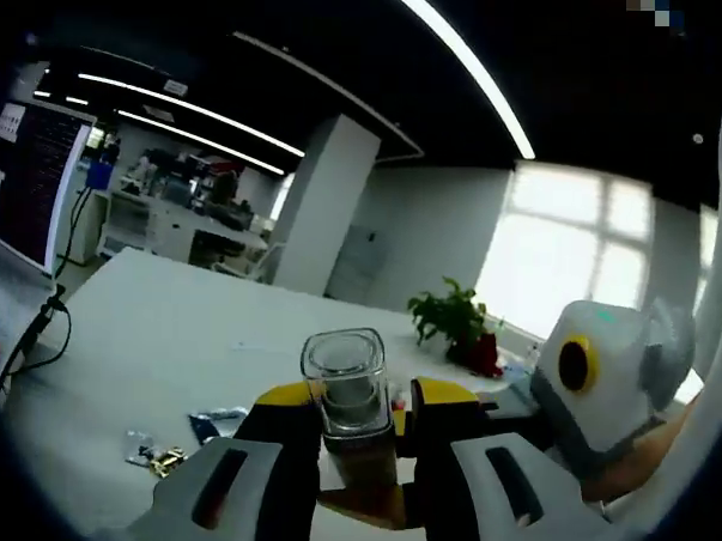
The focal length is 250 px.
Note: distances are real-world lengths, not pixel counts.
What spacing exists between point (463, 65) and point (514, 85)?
0.766 m

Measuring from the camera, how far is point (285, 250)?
2.918 metres

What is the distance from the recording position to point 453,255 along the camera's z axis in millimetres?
2799

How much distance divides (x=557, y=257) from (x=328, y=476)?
8.506ft

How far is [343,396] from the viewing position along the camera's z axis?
0.264ft

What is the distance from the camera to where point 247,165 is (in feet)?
18.450

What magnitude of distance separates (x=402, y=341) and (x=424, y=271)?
2013 mm

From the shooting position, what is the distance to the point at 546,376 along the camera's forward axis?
0.099 meters

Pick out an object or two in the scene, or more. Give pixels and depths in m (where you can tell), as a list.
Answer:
- white table [157,338]: 0.408 m
- cable [32,332]
- bottle [351,411]: 0.080 m
- potted plant [456,320]: 1.018 m

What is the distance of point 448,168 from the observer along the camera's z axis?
310.4cm

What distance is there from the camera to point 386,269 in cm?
348.1

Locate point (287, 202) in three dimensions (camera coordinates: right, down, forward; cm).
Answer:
(-95.6, -87.7, 314.0)

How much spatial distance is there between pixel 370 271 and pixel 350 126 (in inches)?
80.34

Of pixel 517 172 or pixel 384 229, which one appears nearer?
pixel 517 172

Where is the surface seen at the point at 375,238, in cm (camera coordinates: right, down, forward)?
(21.4, -47.4, 377.6)

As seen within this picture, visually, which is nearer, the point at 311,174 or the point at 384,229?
the point at 311,174

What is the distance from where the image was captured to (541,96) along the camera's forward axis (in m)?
1.450
